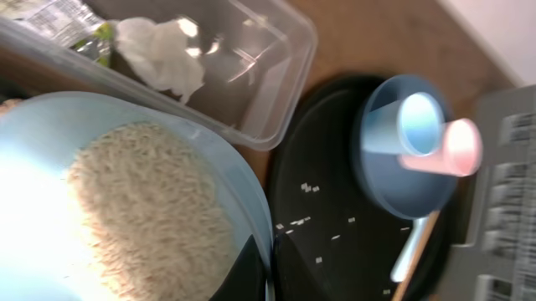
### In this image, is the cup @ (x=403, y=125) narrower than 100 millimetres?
Yes.

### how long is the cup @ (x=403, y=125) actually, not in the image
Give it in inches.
It measures roughly 4 inches.

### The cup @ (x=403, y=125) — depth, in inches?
Roughly 12 inches from the viewpoint.

